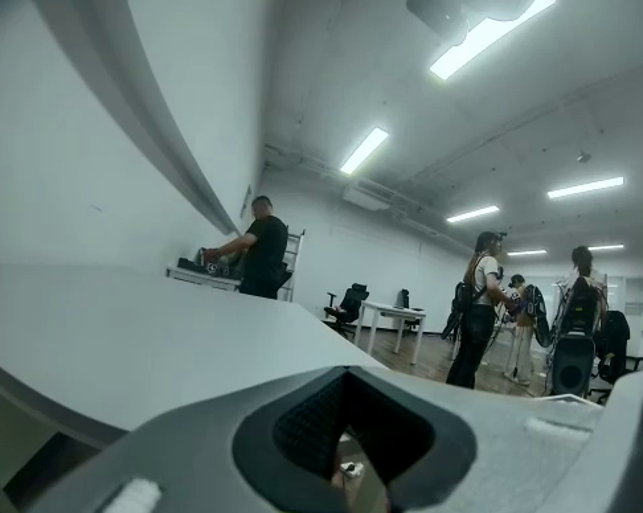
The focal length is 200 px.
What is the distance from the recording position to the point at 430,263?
4.887 m

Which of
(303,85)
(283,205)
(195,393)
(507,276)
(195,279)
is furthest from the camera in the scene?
(507,276)

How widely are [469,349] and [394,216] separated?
11.736 feet

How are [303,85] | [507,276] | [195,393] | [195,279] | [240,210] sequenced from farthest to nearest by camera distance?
1. [507,276]
2. [240,210]
3. [303,85]
4. [195,279]
5. [195,393]

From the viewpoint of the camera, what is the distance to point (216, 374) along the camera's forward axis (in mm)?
247

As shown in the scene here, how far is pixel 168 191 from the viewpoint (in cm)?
116.3

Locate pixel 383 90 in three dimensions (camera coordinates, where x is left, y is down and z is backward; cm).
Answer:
(-70.0, -205.5, -199.9)

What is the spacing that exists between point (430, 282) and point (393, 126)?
3.967 meters

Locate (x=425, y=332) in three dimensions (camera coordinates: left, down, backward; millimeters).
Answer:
(-2734, 2023, -4663)

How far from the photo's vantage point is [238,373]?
0.876 feet

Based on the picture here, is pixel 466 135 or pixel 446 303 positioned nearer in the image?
pixel 466 135

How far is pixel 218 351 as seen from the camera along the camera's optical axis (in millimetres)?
322

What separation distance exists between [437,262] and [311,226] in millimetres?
3572

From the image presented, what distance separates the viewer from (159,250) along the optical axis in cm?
121.2

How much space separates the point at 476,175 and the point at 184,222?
4504 millimetres

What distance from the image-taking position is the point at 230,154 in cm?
177.3

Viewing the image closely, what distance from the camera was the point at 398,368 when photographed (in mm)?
2098

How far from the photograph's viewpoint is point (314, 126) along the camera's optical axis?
2908 millimetres

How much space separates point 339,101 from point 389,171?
5.778 ft

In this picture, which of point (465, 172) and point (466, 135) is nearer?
point (466, 135)

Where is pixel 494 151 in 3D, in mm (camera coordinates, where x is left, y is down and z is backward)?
(-2702, -1747, -2336)

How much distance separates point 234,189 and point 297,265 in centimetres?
189.8

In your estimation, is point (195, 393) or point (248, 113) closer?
point (195, 393)
